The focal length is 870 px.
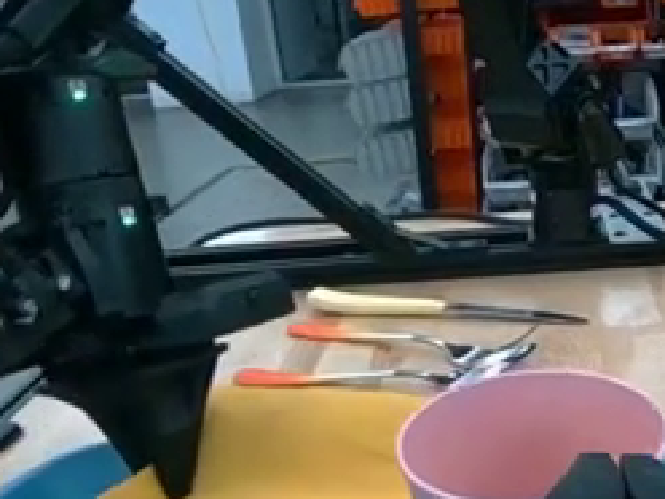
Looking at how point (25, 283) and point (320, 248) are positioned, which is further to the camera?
point (320, 248)

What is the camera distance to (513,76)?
24.80 inches

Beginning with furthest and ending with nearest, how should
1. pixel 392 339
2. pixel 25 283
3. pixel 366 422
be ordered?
pixel 392 339 → pixel 366 422 → pixel 25 283

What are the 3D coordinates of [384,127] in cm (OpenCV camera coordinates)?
(16.5, -36.0, 265.9)

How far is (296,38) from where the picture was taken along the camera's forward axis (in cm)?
508.3

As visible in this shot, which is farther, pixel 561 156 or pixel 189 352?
pixel 561 156

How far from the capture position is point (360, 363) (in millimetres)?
553

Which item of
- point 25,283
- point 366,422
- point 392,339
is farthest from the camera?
point 392,339

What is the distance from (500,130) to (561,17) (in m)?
1.63

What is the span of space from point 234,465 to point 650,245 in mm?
373

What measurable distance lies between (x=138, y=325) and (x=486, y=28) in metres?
0.35

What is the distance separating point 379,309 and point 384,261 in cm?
7.5

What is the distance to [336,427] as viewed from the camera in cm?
42.6

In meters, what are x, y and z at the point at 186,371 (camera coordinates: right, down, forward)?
(-0.063, 0.055, 0.406)

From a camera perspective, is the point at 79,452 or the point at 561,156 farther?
the point at 561,156

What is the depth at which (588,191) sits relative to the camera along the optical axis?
0.67 metres

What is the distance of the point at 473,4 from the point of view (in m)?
0.61

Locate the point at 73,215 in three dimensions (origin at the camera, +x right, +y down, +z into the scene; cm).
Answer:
(-10.1, -1.2, 38.3)

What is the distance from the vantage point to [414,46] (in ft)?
8.05

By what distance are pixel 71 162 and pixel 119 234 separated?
34mm

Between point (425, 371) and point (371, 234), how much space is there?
0.608 ft

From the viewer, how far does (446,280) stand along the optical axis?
2.190ft

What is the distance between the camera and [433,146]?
2.53 meters
